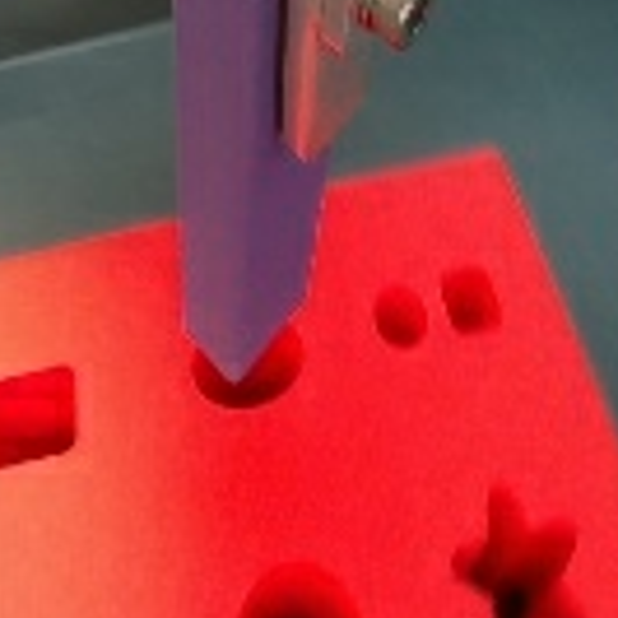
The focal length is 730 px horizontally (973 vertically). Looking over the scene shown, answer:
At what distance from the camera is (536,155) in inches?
13.71

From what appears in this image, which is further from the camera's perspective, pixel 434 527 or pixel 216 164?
pixel 434 527

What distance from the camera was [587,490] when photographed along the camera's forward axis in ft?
0.76

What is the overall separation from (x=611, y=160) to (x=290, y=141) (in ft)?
0.82

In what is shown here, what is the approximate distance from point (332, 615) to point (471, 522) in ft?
0.15

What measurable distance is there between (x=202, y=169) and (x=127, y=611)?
0.10m

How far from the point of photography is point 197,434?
22.9cm

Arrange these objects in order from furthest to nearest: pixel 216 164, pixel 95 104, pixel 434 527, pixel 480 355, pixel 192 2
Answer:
1. pixel 95 104
2. pixel 480 355
3. pixel 434 527
4. pixel 216 164
5. pixel 192 2

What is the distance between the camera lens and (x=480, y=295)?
10.38 inches

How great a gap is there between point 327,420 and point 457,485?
0.135 ft

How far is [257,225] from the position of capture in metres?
0.16

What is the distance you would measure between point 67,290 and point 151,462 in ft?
0.19

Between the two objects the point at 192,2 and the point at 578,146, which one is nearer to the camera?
the point at 192,2

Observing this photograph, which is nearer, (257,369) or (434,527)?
(434,527)

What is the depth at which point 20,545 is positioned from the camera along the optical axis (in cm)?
21.1

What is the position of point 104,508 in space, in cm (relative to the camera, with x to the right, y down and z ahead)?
(-6.2, 4.5, 21.7)

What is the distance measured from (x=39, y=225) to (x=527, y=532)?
0.718 ft

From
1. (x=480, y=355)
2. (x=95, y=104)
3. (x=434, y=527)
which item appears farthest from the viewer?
(x=95, y=104)

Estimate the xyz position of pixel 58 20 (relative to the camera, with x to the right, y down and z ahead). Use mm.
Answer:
(-128, -111, 352)

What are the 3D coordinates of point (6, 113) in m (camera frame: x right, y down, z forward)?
(-0.150, -0.072, 0.341)

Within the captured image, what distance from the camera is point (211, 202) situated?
0.16 m

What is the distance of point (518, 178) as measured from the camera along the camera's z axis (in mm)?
342

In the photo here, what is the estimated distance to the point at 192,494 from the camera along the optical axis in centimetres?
22.1
